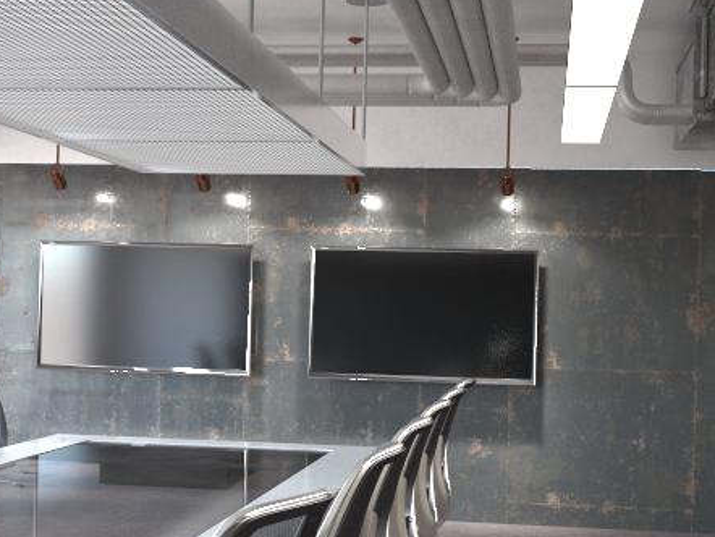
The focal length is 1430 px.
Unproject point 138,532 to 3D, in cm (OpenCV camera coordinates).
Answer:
(-73, 88, 471)

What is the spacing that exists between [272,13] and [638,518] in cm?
432

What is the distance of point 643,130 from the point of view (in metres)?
10.2

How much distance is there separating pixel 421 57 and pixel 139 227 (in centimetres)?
388

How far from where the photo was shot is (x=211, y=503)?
546 cm

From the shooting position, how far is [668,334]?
10116 millimetres

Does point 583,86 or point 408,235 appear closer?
point 583,86

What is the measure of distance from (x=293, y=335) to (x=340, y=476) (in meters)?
4.06

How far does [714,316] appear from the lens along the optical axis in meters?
10.1

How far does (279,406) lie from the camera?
10458 mm

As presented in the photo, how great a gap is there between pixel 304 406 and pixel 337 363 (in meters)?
0.43

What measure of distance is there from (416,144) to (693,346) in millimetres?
2420

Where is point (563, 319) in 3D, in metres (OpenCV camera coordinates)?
(1.46, 0.36, 10.21)

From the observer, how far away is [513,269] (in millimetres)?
10144

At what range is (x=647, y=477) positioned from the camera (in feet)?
33.2

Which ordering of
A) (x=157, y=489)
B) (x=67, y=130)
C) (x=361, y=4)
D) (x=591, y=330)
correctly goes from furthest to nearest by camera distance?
1. (x=591, y=330)
2. (x=361, y=4)
3. (x=67, y=130)
4. (x=157, y=489)

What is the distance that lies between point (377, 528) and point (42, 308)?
6.29 meters

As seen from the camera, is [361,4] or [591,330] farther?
[591,330]

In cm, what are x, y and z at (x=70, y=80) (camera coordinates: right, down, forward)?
(-104, -68, 522)

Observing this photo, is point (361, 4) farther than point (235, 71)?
Yes

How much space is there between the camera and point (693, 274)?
33.2ft

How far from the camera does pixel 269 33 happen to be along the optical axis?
31.8 ft

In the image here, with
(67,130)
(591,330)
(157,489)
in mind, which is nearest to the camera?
(157,489)
